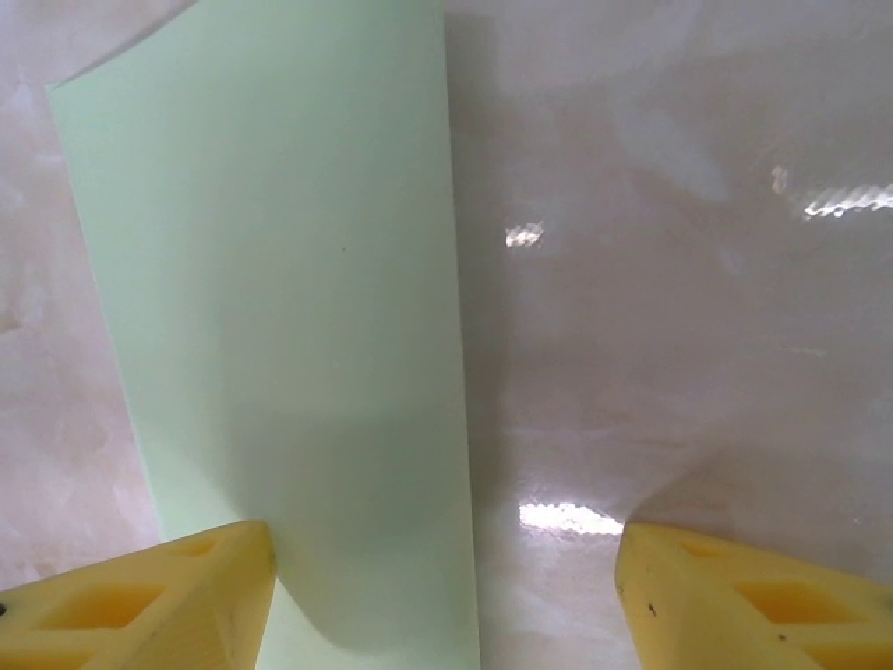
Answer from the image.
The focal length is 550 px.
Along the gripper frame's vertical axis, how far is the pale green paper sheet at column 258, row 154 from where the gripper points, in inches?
up: 2.4 inches
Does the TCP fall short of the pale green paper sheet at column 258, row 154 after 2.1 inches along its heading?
no
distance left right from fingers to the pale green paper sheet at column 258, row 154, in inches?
left: 1.3 inches
